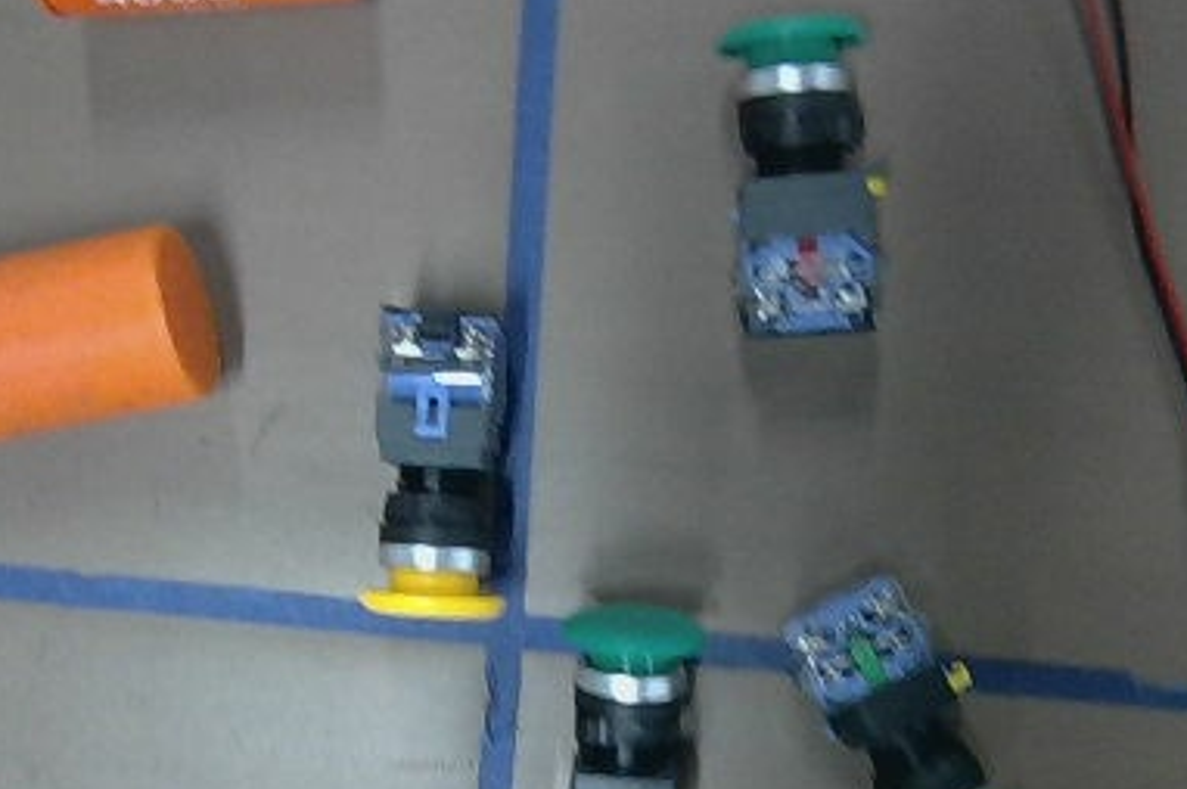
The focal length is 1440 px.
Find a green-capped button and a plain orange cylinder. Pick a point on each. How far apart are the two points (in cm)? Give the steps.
Green-capped button: at (623, 641), depth ≈ 36.8 cm
Plain orange cylinder: at (91, 330), depth ≈ 36.0 cm
Offset in the image plane ≈ 15.4 cm
Depth offset = 36.8 - 36.0 = 0.8 cm
Distance = sqrt(offset in the image plane^2 + depth offset^2) = sqrt(15.4^2 + 0.8^2) = 15.4 cm
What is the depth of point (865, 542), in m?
0.403
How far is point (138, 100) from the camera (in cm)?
39.6
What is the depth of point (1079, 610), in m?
0.403
